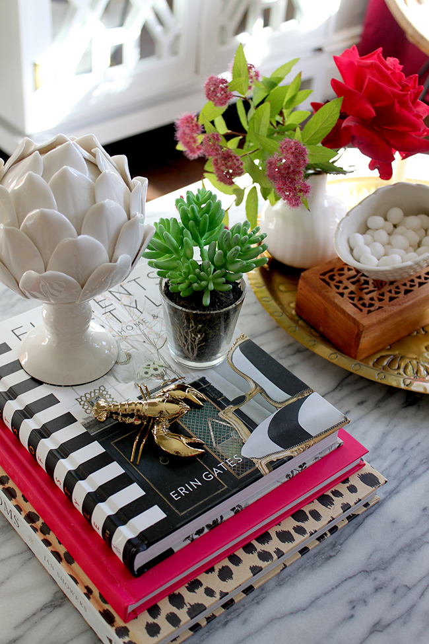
Query: Give the true size of the potted plant at [202, 277] along its longest axis. Use centimeters.
Result: ~14.0 cm
Query: I'd like the distance from the camera to the gold lobster figurine. Use centimeters.
Result: ~66.8 cm
Query: Need depth of the clear glass pot from the camera. Use centimeters.
Result: ~70.9 cm
